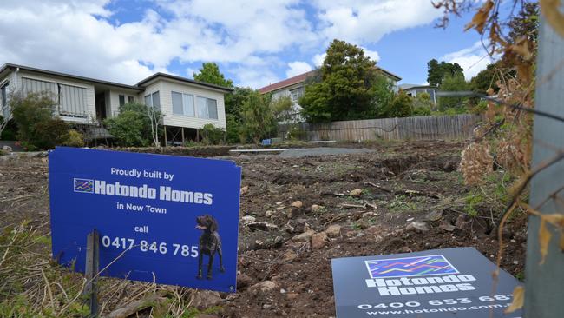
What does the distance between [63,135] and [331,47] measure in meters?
19.2

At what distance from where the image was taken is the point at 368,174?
749 centimetres

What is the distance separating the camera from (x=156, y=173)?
1.93m

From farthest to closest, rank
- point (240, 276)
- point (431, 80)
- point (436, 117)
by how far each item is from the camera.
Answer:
1. point (431, 80)
2. point (436, 117)
3. point (240, 276)

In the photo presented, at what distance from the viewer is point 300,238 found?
11.5 ft

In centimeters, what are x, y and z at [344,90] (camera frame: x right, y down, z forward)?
(435, -471, 2781)

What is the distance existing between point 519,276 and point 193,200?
65.9 inches

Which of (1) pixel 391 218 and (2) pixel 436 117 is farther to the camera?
(2) pixel 436 117

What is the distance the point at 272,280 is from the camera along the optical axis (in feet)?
8.34

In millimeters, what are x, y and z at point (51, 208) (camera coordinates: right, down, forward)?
(-1157, 246, 2018)

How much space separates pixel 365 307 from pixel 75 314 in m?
1.34

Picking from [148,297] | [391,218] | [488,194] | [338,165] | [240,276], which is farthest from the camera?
[338,165]

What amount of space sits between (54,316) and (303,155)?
1218cm

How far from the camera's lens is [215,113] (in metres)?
27.9

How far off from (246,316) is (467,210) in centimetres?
188

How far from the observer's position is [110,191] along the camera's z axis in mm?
1963

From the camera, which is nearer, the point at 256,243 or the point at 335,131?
the point at 256,243

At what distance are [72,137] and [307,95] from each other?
16450 mm

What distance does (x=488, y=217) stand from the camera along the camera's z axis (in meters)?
2.84

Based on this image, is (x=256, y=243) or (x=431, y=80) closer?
(x=256, y=243)

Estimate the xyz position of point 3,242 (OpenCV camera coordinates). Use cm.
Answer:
(-154, 46, 222)

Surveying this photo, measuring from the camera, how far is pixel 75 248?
2.01 meters

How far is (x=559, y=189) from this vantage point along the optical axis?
0.71 m
